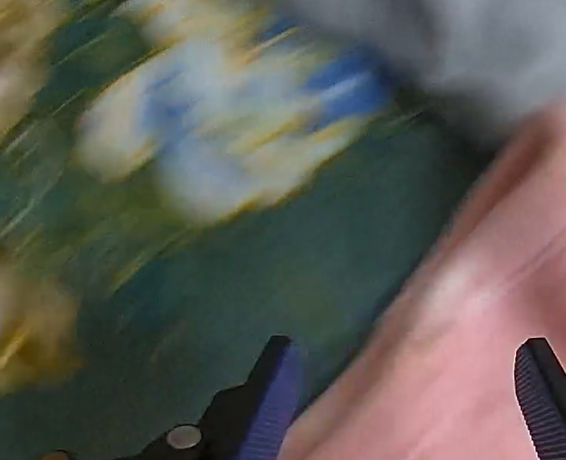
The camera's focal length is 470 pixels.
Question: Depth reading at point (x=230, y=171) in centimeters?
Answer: 24.3

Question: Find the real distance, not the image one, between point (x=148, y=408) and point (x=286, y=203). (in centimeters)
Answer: 12.1

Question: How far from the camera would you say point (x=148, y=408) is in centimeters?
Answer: 19.9

